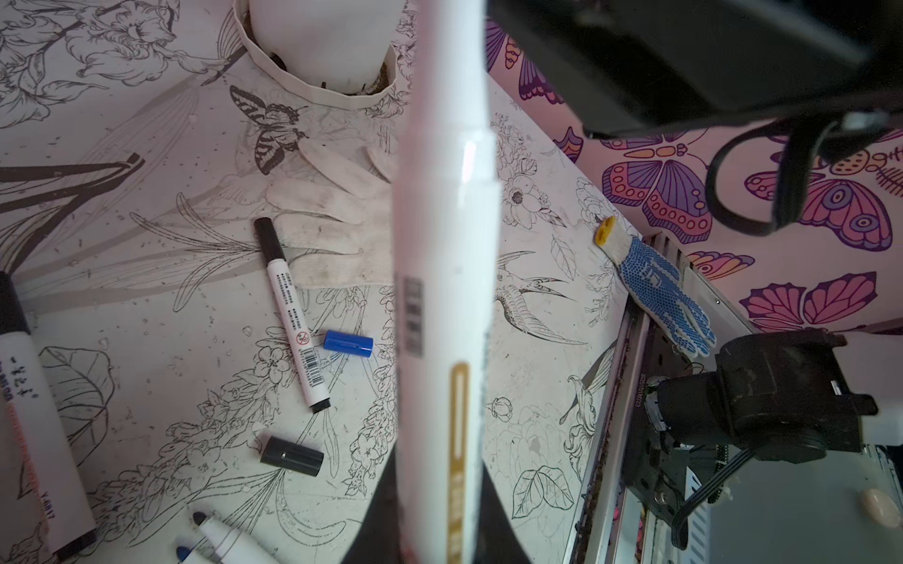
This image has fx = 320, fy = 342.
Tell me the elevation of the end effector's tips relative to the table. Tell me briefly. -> The tool tip's height over the table is 5.6 inches.
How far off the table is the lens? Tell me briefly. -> The camera is 9.5 inches above the table.
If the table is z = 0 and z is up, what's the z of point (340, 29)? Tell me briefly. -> Measured up from the table, point (340, 29) is at 2.6 inches.
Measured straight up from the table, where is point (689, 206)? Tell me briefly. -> Point (689, 206) is 2.1 inches above the table.
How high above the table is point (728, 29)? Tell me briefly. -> Point (728, 29) is 9.3 inches above the table.
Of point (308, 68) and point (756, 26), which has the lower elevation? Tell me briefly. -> The one that's lower is point (308, 68).
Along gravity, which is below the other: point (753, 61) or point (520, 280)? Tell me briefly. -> The one that's lower is point (520, 280).
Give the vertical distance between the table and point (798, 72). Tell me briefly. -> Measured up from the table, point (798, 72) is at 9.4 inches.
